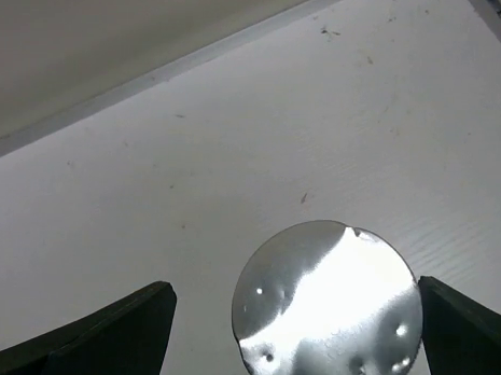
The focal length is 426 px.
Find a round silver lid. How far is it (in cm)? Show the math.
Pixel: (329, 318)
Edges: (232, 317), (421, 317)
Apparent span = 421 - 232 = 189 px
True span ≈ 5.6 cm
Distance = focal length * true span / apparent span = 426 * 5.6 / 189 = 12.6 cm
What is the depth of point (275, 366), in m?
0.122
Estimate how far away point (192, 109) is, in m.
0.321
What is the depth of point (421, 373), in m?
0.258
